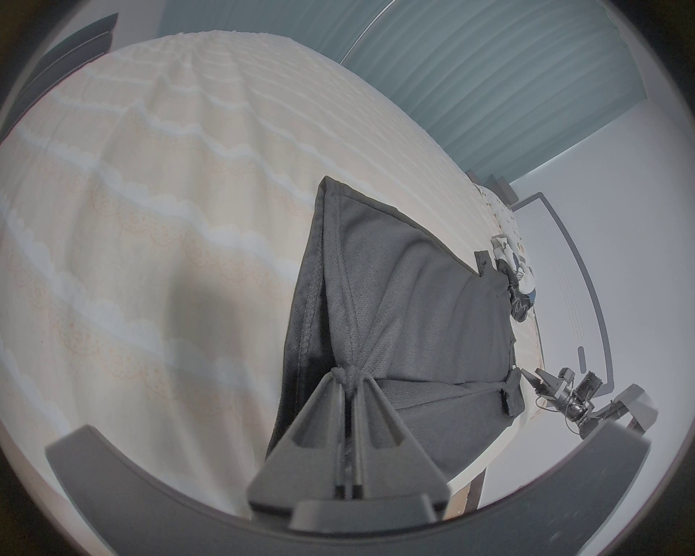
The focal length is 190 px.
The point at (270,399) and the point at (383,154) differ in depth, and the closer of them is the point at (270,399).
The direct distance between the point at (383,154) and the point at (495,252) works out to 60 centimeters.
Of the point at (465,159) and the point at (368,189), the more remote from the camera is the point at (465,159).
The camera is separated from the point at (400,347) by 15 centimeters.
The real-world distance between the point at (400,347) and the point at (368,189) is approximately 19 centimeters.
